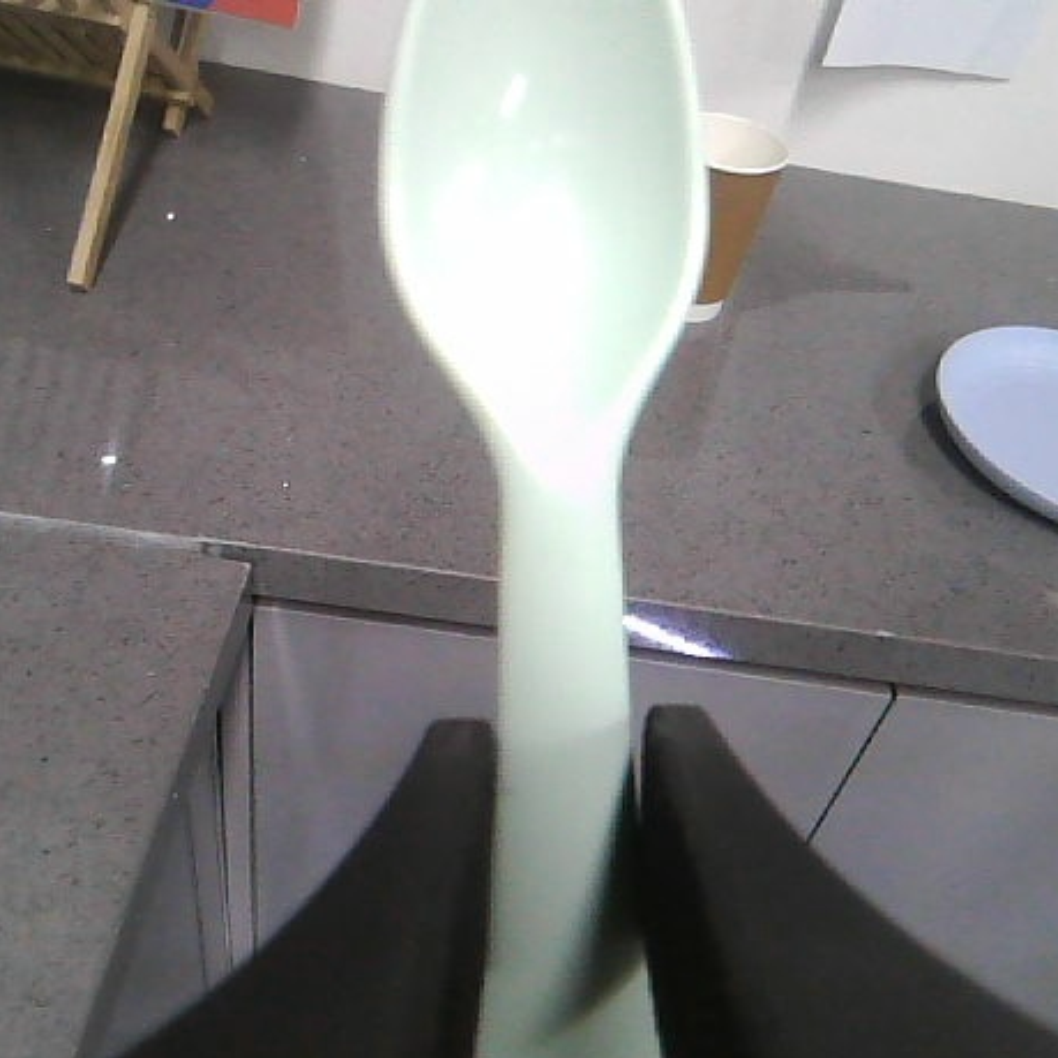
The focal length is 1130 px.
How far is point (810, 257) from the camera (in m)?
0.967
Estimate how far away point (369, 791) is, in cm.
79.2
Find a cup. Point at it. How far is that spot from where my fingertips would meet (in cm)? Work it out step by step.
Where the fingertips would meet: at (562, 787), depth ≈ 12.0 cm
Cup: at (747, 160), depth ≈ 82.6 cm
Ahead = object depth − fingertip depth = 82.6 − 12.0 = 70.6 cm
Right of the fingertips ≈ 13.6 cm
Down from the fingertips ≈ -28.0 cm
Total distance = √(ahead² + right² + down²) = √(70.6² + 13.6² + (-28.0)²) = 77.2 cm
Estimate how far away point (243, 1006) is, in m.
0.067
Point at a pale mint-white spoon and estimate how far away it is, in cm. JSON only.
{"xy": [542, 171], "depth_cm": 14.4}
